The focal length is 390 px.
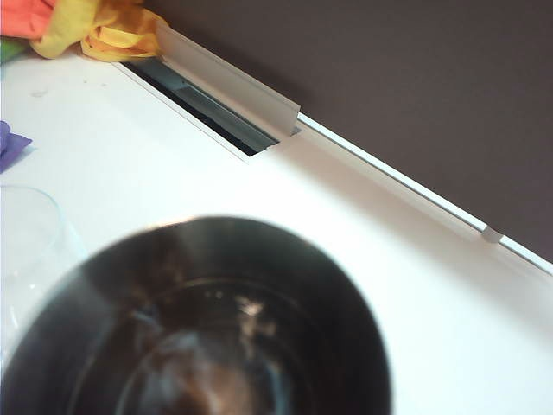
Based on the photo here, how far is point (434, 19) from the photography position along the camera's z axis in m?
0.436

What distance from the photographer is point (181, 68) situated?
0.737 meters

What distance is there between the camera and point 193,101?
2.184 feet

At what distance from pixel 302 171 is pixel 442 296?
9.77 inches

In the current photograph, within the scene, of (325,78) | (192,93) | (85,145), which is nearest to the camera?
(85,145)

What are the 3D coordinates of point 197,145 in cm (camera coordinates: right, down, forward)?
(-12.3, -8.9, 57.6)

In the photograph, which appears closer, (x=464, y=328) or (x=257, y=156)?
(x=464, y=328)

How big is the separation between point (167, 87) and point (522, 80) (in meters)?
0.532

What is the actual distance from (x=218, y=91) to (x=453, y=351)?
54.1 cm

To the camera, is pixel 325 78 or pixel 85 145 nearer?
pixel 85 145

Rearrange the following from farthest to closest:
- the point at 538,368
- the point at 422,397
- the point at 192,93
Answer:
1. the point at 192,93
2. the point at 538,368
3. the point at 422,397

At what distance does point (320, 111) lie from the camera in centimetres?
61.2

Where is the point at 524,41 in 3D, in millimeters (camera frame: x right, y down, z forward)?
(238, -162, 386)

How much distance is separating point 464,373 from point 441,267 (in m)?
0.128

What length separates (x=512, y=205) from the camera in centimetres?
47.1

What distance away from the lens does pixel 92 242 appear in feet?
1.392

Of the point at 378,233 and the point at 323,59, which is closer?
the point at 378,233

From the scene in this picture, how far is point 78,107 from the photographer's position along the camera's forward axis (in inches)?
23.65

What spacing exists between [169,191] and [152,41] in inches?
15.59

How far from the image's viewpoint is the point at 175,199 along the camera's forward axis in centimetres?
49.0

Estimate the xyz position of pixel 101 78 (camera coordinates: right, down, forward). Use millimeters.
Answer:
(-307, -219, 675)

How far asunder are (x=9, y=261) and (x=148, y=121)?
408 millimetres

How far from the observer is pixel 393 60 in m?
0.491
